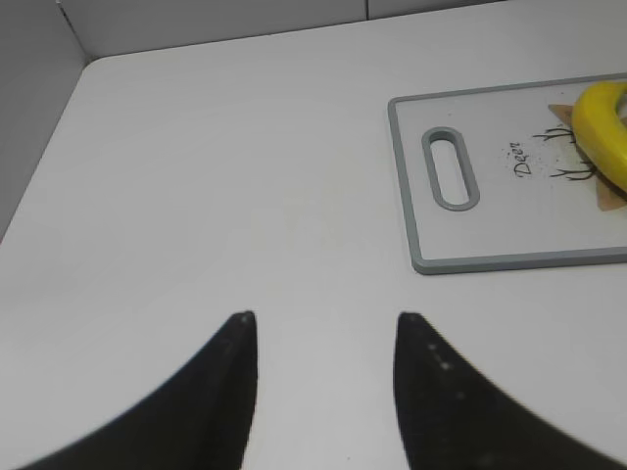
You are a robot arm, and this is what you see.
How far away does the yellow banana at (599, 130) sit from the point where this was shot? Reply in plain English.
Roughly 0.421 m.

